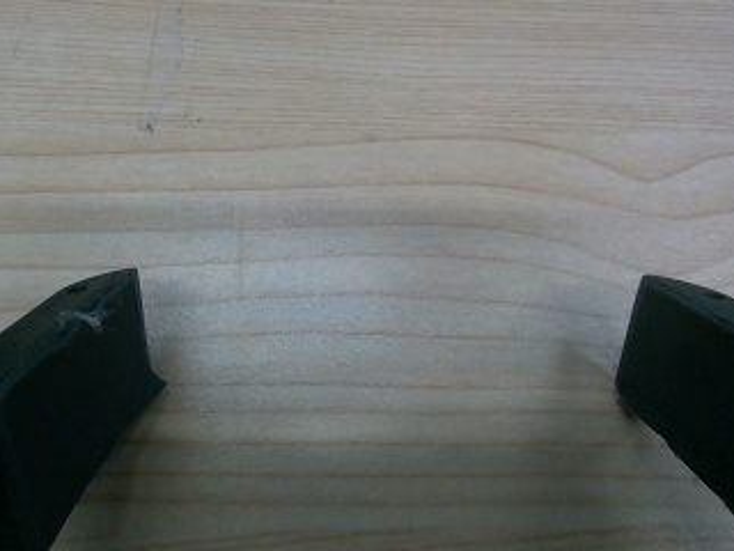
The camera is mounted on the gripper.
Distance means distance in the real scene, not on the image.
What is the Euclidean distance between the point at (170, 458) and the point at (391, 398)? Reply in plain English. Approximately 1.7 inches.
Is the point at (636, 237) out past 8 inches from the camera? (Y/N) N
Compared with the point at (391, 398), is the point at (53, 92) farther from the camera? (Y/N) Y
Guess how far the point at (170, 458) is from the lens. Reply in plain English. I'd say 3.6 inches.
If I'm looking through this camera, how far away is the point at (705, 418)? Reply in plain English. Somewhere near 2.7 inches.
